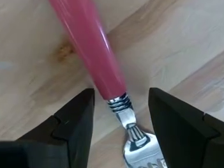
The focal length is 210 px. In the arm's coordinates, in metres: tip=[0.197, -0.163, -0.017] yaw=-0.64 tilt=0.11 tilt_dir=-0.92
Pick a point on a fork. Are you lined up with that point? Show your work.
Fork: at (105, 63)
Where the gripper would land: (119, 95)
Error right in the picture: about -0.009 m
Error up in the picture: about 0.026 m
Picture right, in the arm's axes = (cos(yaw), sin(yaw)) = (cos(-0.64), sin(-0.64)) = (0.802, -0.597)
Picture up, in the arm's axes = (-sin(yaw), cos(yaw)) = (0.597, 0.802)
Move = error right * picture right + error up * picture up = -0.009 * (0.802, -0.597) + 0.026 * (0.597, 0.802) = (0.008, 0.026) m
New position = tip + move = (0.197, -0.163) + (0.008, 0.026) = (0.205, -0.137) m
Distance to move = sqrt(0.008^2 + 0.026^2) = 0.027 m
Lined up (within 0.02 m)? 0.027 >= 0.02, so no
